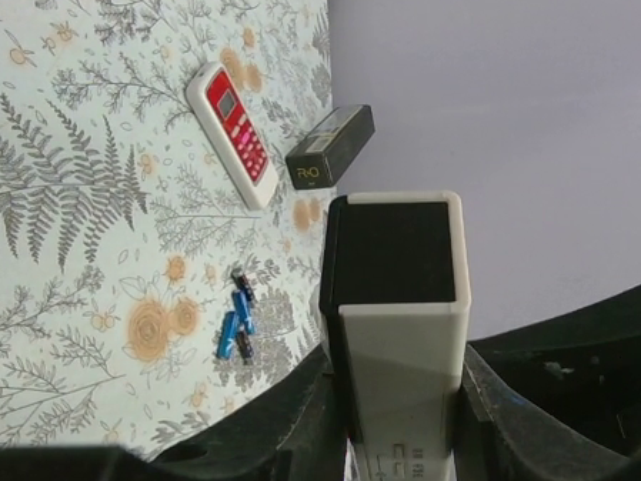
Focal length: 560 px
**By how much should the gripper move forward to bring its tips level with the long white remote control at column 212, row 93?**
33.3cm.

**Where does the long white remote control at column 212, row 93 sit, left or right, with respect to the gripper?**
Left.

